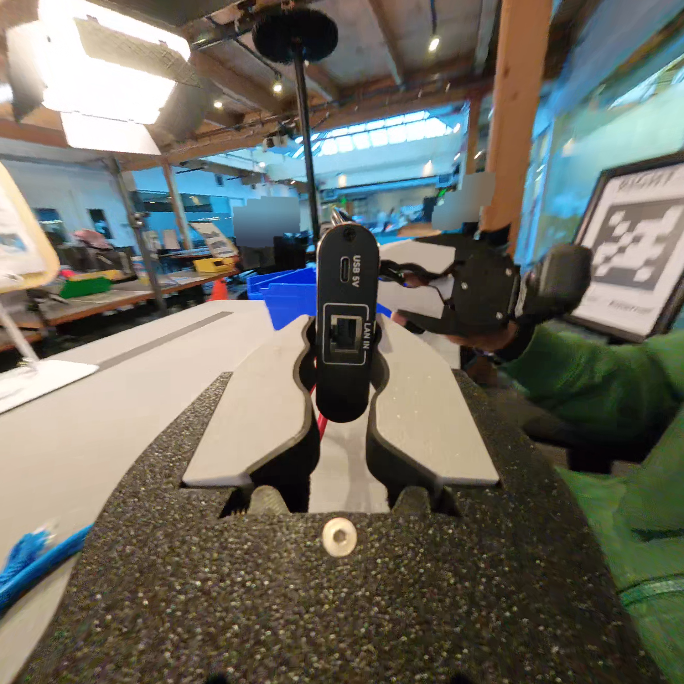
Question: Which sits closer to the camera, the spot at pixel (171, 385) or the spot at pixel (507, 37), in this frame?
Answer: spot at pixel (171, 385)

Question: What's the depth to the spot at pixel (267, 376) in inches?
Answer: 3.6

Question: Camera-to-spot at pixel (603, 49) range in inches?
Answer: 127.2

